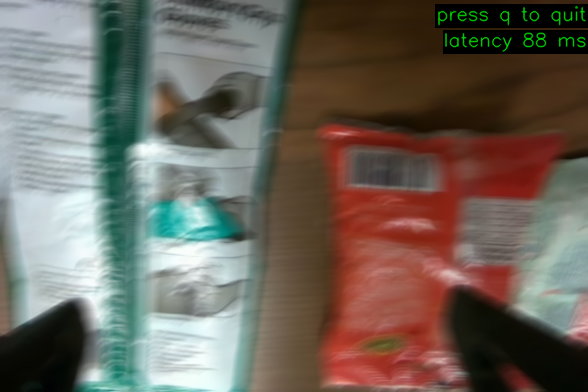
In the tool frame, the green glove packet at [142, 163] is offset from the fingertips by 5.4 centimeters left, 1.7 centimeters up and 8.0 centimeters forward.
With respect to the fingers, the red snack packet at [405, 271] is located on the right.
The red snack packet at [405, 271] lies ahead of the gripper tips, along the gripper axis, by 7.5 centimeters.
